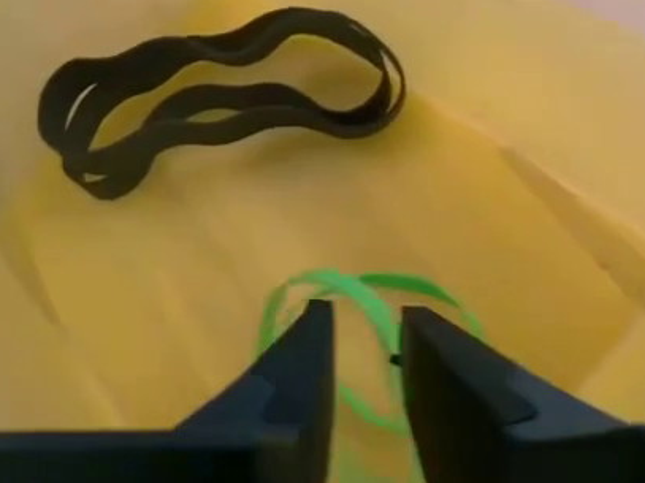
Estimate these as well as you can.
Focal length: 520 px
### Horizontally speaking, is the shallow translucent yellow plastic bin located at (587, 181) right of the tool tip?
yes

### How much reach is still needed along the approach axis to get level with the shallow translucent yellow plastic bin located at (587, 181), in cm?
Roughly 7.0 cm ahead of the tips.

